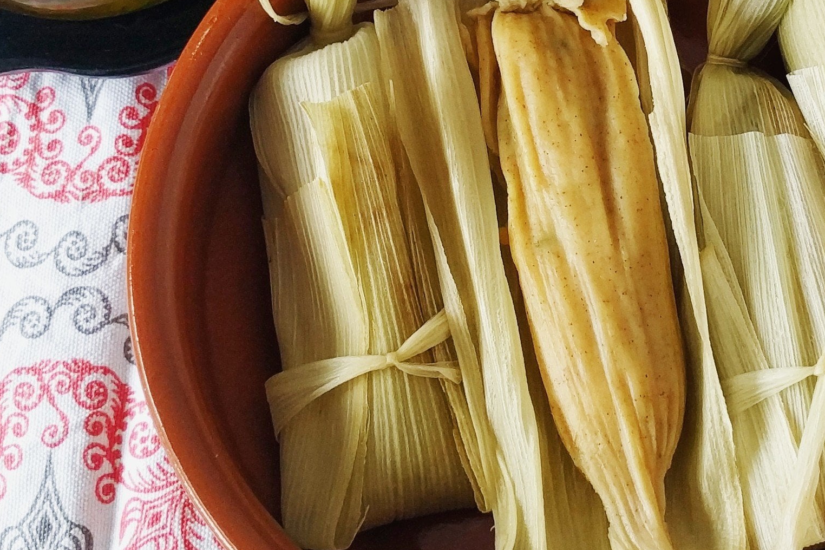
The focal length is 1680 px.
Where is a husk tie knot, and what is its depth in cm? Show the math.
Location: (354, 368)
Edge pixels: (268, 400), (449, 336)
Apparent span = √((449 - 268)² + (400 - 336)²) = 192 px
Actual span ≈ 4.7 cm
Distance = focal length · actual span / apparent span = 1680 · 4.7 / 192 = 41.1 cm
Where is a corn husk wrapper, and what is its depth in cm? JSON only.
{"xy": [508, 402], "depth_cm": 40.8}
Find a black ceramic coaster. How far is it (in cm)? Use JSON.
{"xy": [133, 39], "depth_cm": 47.4}
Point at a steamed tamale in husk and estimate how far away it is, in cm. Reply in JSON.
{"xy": [574, 282], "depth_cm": 41.0}
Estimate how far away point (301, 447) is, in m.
0.410
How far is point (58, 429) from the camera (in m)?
0.460
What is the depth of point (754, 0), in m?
0.431
